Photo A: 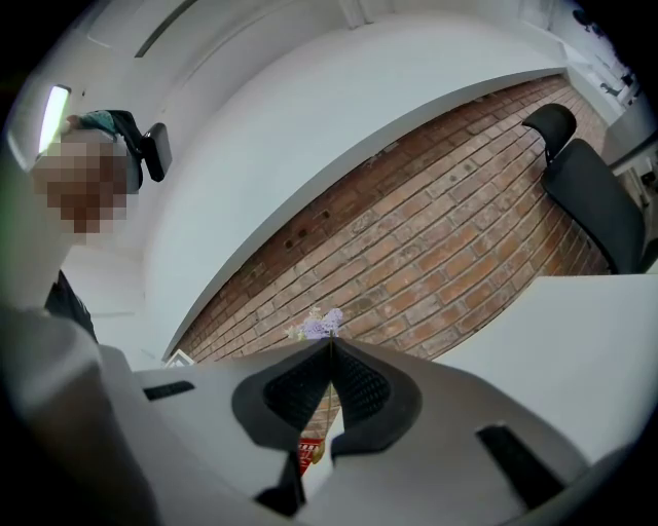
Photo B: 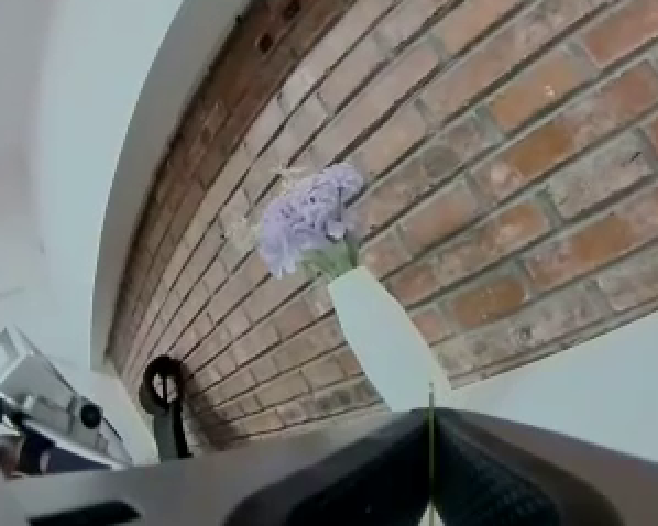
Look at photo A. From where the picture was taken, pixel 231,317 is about 753 mm away.
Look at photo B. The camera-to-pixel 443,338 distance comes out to 438 mm.
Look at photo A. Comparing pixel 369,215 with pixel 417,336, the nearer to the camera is pixel 417,336.
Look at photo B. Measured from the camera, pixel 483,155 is 339 mm away.
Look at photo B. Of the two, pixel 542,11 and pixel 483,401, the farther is pixel 483,401.
